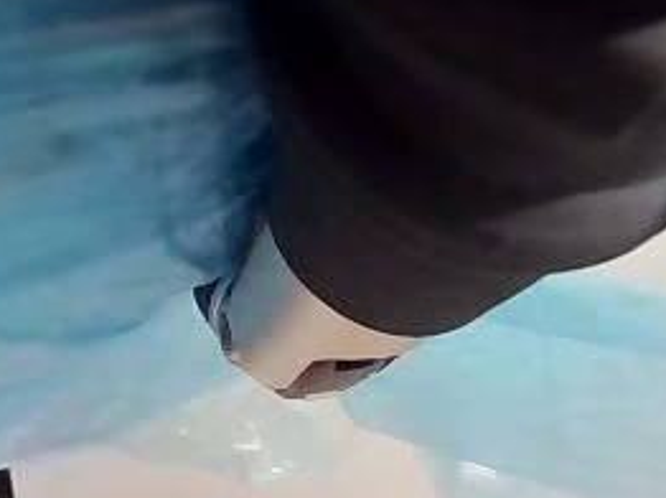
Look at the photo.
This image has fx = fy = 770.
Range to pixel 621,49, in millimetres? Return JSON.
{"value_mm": 76}
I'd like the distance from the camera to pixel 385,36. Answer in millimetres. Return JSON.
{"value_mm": 85}
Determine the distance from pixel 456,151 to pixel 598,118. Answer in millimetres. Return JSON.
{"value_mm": 19}
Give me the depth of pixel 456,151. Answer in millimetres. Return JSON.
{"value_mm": 98}
